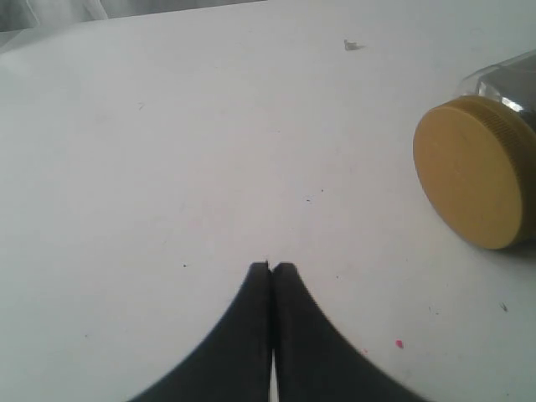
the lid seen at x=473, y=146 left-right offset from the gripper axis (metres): 0.110 right
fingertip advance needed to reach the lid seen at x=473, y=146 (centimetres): 11.7
